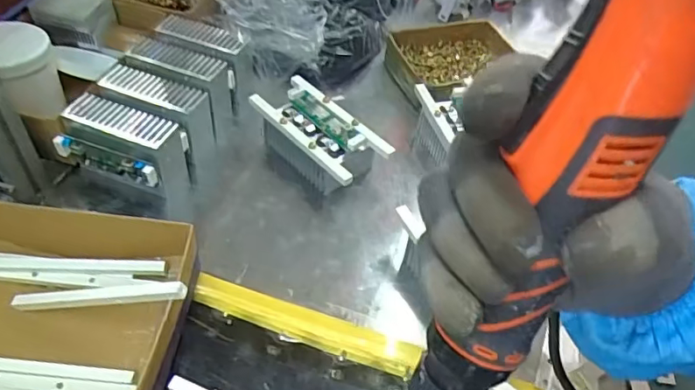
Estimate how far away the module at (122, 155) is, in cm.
61.0
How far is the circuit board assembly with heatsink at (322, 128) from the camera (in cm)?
67.2
